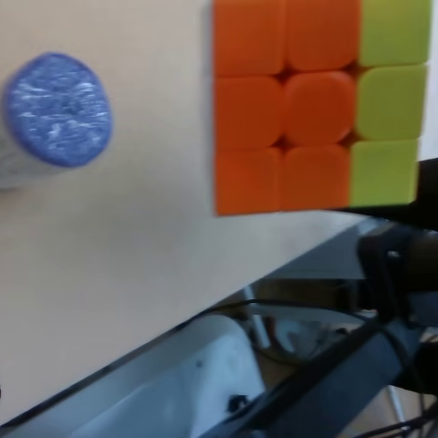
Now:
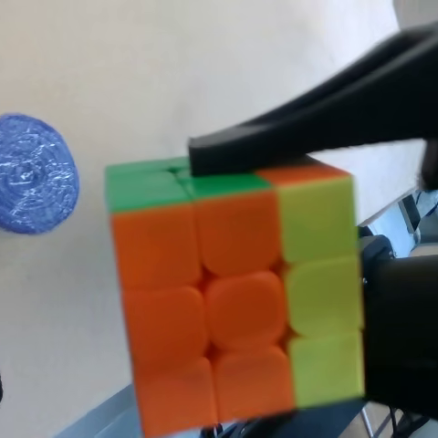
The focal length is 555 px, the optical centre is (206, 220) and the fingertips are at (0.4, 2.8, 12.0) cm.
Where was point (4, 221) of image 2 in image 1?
[40, 150]
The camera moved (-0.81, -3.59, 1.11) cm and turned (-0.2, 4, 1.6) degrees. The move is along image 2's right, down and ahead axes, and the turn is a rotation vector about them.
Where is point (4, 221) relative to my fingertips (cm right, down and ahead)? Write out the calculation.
Same point in image 1: (40, 150)
Lens distortion: small
Corrected for the turn = (40, 150) rotated by (0.2, -4, -1.6) degrees = (-5, 152)
Disparity in y = 152 − 221 = -69 px
Pixels from centre = 152 − 220 = -68 px
Depth = (focal length × move down − pixels from centre × move ahead) ÷ disparity = (555 × (-3.59) − (-68) × 1.11) ÷ (-69) = (-1992.45 − (-75.48)) ÷ (-69) = -1916.97 ÷ (-69) = 27.8 cm
Right of the camera = (x − centre x) × depth ÷ focal length = (4 − 206) × 27.8 ÷ 555 = -10.1 cm
Down from the camera = (y − centre y) × depth ÷ focal length = (221 − 220) × 27.8 ÷ 555 = 0.1 cm
From the fingertips = (right, down, depth) − fingertips = (-10.1, 0.1, 27.8) − (0.4, 2.8, 12.0) = (-10.5, -2.7, 15.8) cm
Would closing now pinch that exact spot? no
